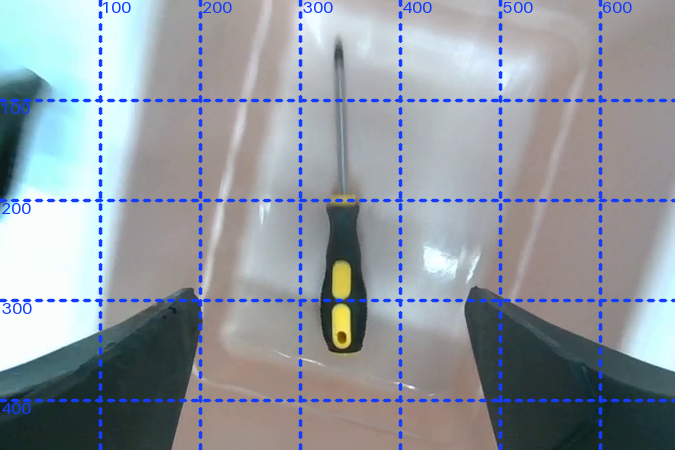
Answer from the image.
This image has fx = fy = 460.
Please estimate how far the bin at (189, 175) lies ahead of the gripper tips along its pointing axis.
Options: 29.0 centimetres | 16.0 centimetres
16.0 centimetres
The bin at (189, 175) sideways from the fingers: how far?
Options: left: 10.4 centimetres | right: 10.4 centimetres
left: 10.4 centimetres
